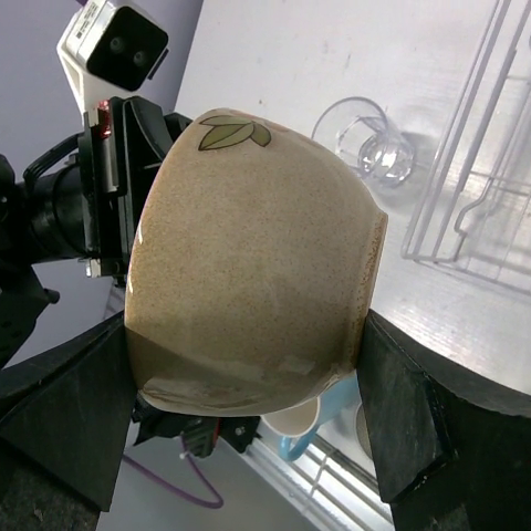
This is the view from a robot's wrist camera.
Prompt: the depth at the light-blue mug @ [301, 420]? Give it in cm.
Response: approx. 44.3 cm

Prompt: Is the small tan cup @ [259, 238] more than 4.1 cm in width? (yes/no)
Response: yes

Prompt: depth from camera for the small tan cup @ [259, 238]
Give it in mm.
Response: approx. 119 mm

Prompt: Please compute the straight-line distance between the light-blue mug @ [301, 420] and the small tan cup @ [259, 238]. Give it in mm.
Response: approx. 367 mm

